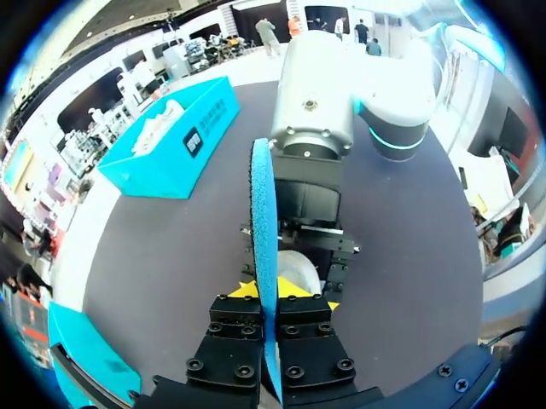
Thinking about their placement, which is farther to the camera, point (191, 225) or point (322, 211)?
point (191, 225)

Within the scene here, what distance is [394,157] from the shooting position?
23.3cm

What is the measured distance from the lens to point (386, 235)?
0.244m

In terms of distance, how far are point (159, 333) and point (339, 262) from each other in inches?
12.47

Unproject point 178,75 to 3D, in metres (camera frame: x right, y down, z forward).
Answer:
(-3.229, -4.655, 4.383)

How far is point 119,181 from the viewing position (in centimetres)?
34.8

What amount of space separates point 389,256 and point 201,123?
456 millimetres

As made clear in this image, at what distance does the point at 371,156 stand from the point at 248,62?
18.291ft

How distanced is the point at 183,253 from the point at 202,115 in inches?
12.09

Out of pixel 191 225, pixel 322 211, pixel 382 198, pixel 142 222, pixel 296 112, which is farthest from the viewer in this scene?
pixel 142 222

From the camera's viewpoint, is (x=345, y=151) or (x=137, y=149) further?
(x=137, y=149)

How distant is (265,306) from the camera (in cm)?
8.0

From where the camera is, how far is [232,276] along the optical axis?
25.8 cm

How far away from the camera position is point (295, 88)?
0.158 metres

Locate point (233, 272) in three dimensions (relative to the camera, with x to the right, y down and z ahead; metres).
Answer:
(-0.058, 0.098, 0.261)

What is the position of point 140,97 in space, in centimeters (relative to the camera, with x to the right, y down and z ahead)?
(-374.0, -317.9, 338.1)

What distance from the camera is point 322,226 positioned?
0.173m

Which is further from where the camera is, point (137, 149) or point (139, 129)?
point (139, 129)

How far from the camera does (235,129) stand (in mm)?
472

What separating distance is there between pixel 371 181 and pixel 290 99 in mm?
229

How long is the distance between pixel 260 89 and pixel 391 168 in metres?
0.587

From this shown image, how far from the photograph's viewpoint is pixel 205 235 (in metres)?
0.305

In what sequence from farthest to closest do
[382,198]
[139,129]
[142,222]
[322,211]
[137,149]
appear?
[139,129] → [137,149] → [142,222] → [382,198] → [322,211]
